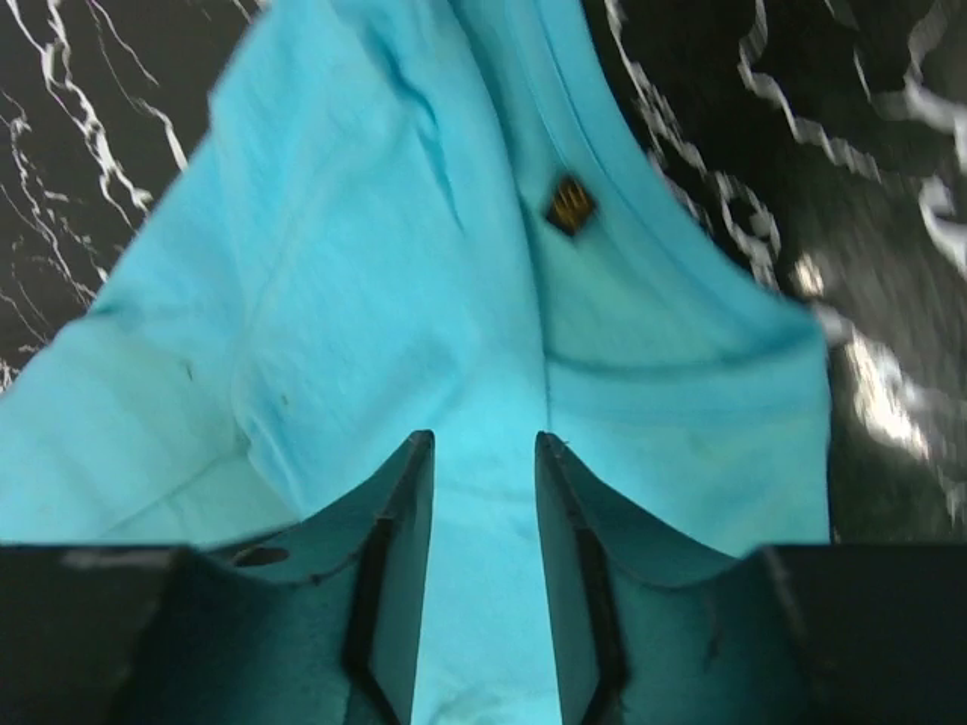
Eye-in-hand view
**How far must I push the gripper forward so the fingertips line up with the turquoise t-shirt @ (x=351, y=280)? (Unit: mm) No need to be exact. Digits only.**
91

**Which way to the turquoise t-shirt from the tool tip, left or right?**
left

